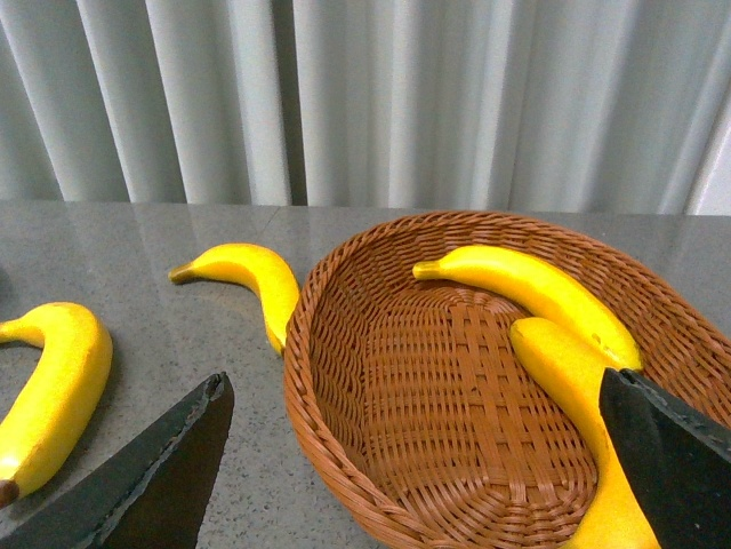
A gripper heading camera-right to come level with the basket banana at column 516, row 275 halts here. Which error is this, overshot or stopped short? stopped short
Would nudging the basket banana a little to the left in the camera's view make the gap between the basket banana and the gripper larger or smaller? smaller
